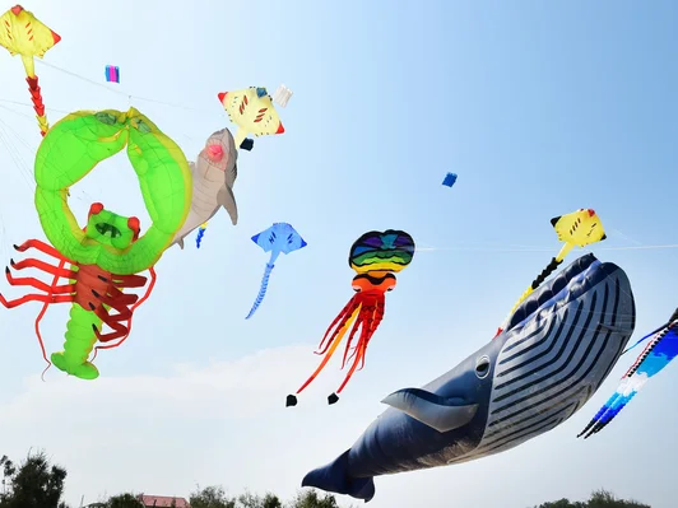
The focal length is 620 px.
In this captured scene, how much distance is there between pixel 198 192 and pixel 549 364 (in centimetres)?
438

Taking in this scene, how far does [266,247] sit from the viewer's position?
863cm

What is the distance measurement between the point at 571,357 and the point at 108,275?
536cm

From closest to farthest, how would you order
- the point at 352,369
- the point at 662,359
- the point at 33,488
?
the point at 662,359, the point at 352,369, the point at 33,488

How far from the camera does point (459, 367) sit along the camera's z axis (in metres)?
7.42

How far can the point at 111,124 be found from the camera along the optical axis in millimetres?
7140

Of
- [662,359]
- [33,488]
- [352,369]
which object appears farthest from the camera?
[33,488]

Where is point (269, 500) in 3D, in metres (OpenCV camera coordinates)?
(-2.56, 9.14, 23.10)

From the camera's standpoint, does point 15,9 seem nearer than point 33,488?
Yes

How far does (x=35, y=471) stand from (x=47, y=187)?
1916cm

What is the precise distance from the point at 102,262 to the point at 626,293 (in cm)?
589

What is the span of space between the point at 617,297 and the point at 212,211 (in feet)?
15.2

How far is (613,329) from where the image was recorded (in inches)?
243

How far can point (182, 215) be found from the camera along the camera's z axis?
23.7 ft

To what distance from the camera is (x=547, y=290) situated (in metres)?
6.77

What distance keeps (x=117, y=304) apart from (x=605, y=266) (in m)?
5.63

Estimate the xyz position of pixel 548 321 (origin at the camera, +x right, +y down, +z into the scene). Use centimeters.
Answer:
(218, 70, 645)

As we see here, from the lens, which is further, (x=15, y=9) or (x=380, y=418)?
(x=380, y=418)

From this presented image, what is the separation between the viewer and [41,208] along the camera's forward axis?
728 cm

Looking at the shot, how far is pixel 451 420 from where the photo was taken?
677cm

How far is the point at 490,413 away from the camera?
6679mm

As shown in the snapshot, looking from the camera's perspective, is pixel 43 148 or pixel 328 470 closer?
pixel 43 148

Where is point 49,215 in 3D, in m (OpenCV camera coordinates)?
(-3.36, -0.44, 7.30)
